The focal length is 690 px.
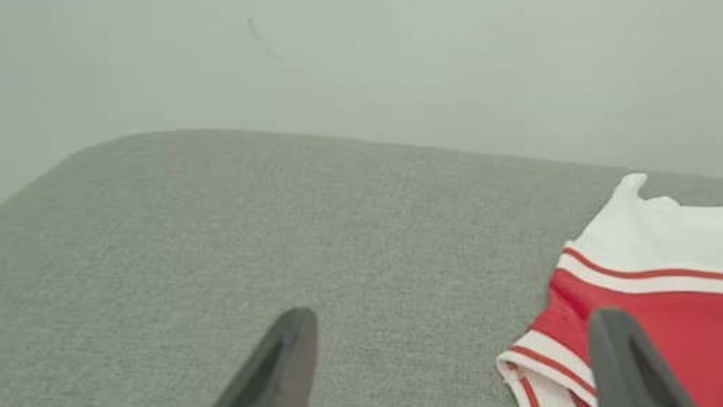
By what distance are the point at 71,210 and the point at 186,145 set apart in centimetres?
9.8

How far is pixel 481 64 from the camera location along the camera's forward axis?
600 mm

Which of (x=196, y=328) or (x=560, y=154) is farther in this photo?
(x=560, y=154)

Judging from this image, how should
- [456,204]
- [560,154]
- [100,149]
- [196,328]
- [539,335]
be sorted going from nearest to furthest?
[539,335] < [196,328] < [456,204] < [100,149] < [560,154]

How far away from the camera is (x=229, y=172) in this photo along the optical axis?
429 mm

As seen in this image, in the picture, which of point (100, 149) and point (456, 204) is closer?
point (456, 204)

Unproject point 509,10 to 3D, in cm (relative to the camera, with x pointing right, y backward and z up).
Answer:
(12.4, -57.5, 16.0)

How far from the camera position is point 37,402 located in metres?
0.267

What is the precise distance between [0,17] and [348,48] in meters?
0.318

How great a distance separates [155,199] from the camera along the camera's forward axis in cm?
40.3

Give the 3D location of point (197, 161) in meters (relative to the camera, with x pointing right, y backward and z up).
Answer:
(-0.102, -0.450, 0.026)

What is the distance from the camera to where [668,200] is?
35.6cm

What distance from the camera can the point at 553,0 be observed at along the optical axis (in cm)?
56.5

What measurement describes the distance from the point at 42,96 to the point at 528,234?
0.531 m

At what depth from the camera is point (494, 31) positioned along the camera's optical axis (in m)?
0.586

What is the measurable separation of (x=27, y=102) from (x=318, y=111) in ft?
0.932

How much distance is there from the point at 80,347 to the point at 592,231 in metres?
0.234

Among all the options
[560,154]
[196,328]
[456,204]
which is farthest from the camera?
[560,154]

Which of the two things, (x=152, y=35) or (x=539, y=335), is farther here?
(x=152, y=35)

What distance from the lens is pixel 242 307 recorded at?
306 mm

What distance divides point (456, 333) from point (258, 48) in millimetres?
419

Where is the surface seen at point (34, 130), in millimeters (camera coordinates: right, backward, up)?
(-318, -715, 70)

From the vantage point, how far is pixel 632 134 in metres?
0.602
